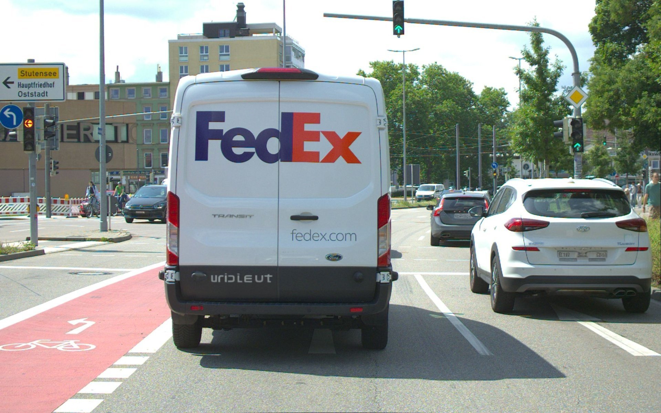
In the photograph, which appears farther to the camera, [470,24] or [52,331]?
[470,24]

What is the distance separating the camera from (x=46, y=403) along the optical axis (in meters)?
8.26

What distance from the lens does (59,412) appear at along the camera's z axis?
7849 mm

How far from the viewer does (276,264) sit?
32.1 ft

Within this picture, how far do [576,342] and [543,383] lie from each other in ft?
8.93

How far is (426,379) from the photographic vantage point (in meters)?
9.41

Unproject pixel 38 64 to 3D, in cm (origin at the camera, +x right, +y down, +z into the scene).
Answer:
(-711, -337, 2896)

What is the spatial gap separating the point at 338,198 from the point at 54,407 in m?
2.99

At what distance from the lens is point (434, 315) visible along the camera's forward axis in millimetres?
14123

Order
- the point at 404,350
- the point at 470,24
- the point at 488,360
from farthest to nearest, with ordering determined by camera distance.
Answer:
the point at 470,24 > the point at 404,350 > the point at 488,360

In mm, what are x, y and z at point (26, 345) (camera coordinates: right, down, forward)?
(-2864, 1351, 11196)

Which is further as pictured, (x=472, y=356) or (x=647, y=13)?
(x=647, y=13)

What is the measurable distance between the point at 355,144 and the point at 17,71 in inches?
819

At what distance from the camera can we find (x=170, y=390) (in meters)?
8.91

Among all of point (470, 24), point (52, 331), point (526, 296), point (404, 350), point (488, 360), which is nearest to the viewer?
point (488, 360)

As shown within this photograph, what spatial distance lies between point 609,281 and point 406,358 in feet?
11.9

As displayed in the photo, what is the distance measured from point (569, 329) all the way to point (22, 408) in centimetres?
675

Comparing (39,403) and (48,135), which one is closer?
(39,403)

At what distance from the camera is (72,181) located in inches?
3121

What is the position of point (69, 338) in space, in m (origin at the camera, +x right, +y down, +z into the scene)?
(-2.57, 1.34, 11.68)

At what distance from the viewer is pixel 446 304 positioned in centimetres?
1552

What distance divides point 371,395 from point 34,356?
11.2 feet

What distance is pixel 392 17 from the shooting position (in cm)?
2814
